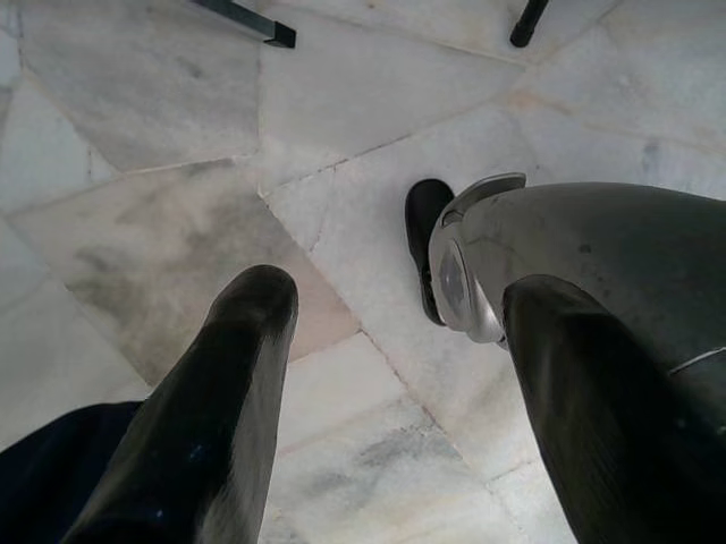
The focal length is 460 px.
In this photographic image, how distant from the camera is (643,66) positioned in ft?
1.842

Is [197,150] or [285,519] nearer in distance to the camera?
[197,150]

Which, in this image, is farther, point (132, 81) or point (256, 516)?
point (132, 81)

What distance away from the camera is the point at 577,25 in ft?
1.828

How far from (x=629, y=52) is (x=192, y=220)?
1.923ft

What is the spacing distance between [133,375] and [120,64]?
0.417 metres

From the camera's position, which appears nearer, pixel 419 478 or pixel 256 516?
pixel 256 516

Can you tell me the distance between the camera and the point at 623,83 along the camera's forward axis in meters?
0.565

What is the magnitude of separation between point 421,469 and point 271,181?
17.51 inches

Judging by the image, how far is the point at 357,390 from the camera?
633mm

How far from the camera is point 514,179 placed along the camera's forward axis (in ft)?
1.017

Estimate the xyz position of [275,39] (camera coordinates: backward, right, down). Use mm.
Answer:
(-530, -109, -268)

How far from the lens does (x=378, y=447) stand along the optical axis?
25.44 inches

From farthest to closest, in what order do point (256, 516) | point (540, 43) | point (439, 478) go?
point (439, 478)
point (540, 43)
point (256, 516)

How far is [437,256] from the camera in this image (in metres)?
0.364

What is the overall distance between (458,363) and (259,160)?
14.59 inches

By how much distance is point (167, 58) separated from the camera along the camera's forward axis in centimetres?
57.1

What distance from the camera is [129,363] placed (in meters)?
0.647

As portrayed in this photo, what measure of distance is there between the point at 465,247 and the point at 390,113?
0.351 m

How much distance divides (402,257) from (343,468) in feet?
1.032

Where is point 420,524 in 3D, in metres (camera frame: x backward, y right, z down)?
(-0.664, 0.073, 0.365)

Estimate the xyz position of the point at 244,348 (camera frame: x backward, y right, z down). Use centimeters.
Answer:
(-6.7, -1.8, 1.1)

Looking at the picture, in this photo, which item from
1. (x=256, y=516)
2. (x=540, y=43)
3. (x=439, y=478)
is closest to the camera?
(x=256, y=516)
